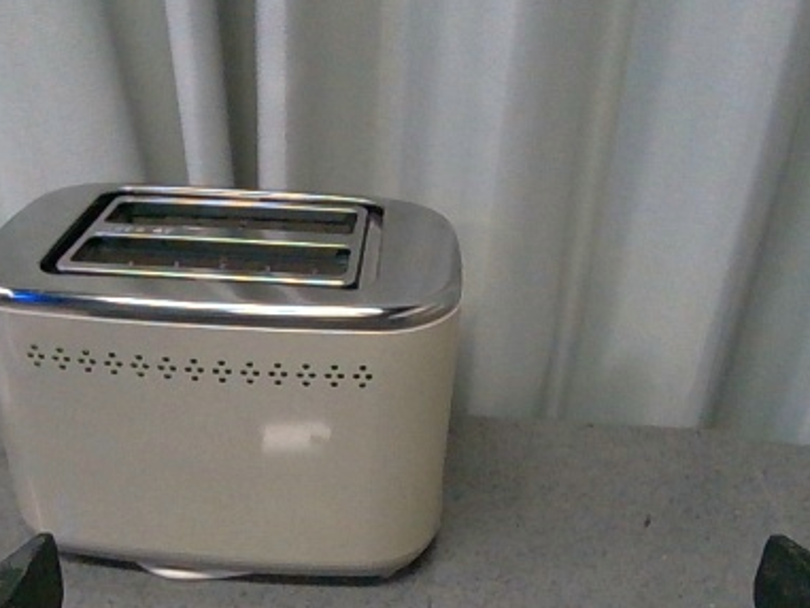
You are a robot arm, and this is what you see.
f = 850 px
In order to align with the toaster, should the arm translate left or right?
left
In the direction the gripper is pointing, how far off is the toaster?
27.1 cm
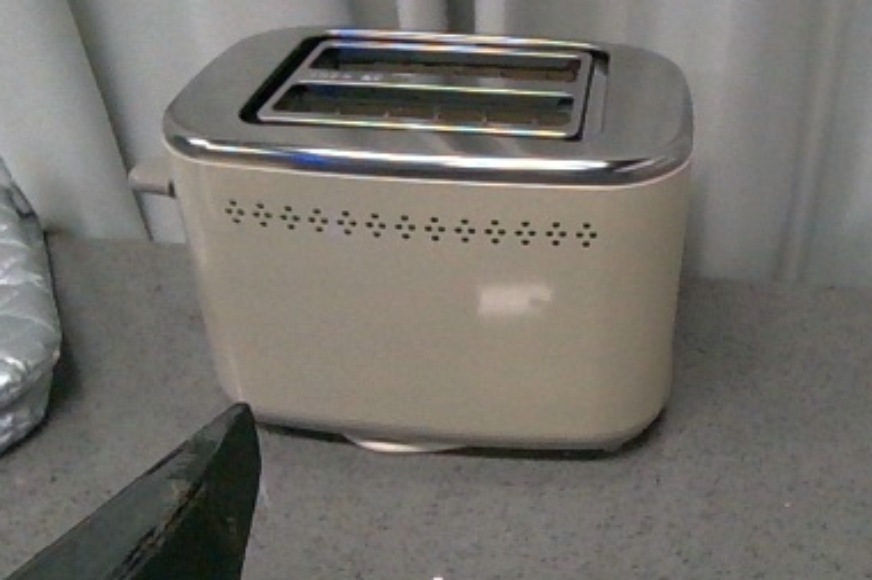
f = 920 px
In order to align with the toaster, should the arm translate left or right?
left
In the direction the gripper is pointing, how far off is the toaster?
27.2 cm
